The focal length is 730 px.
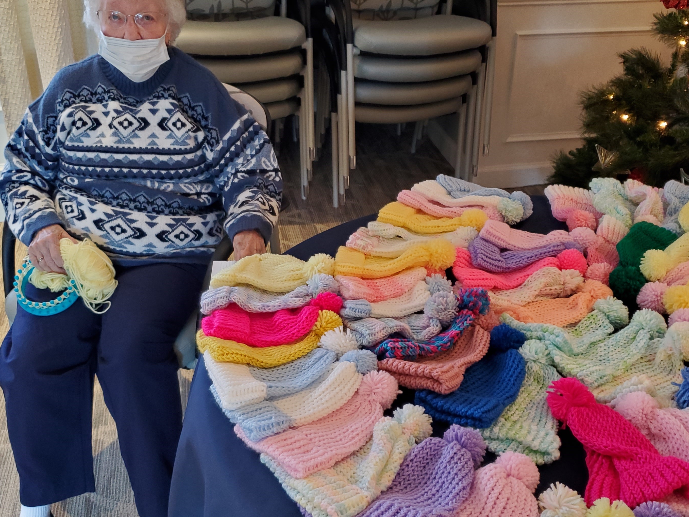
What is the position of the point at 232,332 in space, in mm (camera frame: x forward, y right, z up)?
(1144, -175, -116)

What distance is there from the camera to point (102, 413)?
83.6 inches

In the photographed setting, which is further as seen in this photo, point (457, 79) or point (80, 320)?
point (457, 79)

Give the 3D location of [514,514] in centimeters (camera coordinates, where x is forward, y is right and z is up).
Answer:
(87, 20, -31)

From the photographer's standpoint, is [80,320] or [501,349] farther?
[80,320]

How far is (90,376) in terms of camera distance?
5.12 feet

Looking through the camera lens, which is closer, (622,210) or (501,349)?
(501,349)

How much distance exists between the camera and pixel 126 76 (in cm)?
164

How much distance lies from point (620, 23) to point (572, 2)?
10.4 inches

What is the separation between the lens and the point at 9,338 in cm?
153

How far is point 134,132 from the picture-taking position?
1.63 metres

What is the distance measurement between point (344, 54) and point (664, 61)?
5.29ft

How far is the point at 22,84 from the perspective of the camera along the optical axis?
9.09 feet

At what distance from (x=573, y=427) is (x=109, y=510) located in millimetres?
1269

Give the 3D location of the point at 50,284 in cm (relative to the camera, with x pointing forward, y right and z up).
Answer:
(153, -61, -5)

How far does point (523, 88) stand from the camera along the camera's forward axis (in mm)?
3357

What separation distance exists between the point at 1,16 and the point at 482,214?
2.04m

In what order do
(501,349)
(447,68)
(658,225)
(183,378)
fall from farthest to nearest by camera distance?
(447,68) → (183,378) → (658,225) → (501,349)

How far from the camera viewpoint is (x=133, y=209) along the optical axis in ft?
5.40

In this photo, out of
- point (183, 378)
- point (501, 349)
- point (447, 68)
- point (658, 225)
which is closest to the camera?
point (501, 349)

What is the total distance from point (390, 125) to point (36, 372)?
3.11 m

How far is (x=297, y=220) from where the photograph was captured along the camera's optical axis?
3.18 meters

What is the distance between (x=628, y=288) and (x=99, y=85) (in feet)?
3.92
